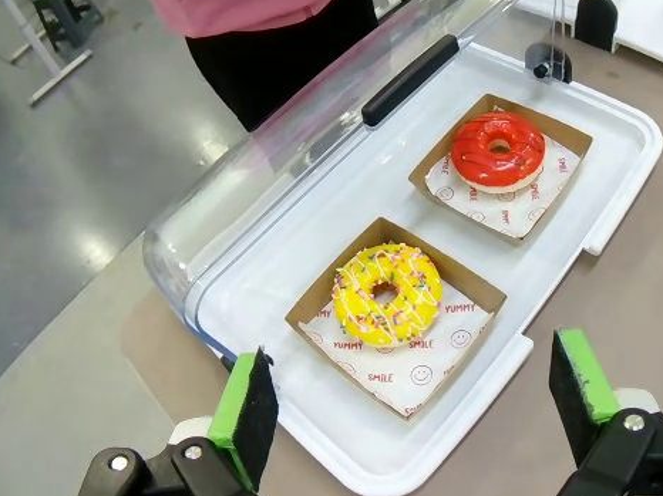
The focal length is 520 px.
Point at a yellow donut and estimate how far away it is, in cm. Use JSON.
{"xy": [399, 321], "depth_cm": 41.2}
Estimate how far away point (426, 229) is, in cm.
49.0
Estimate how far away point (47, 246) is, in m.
1.811
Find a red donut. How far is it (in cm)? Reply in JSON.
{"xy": [500, 148], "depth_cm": 50.2}
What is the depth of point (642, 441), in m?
0.082
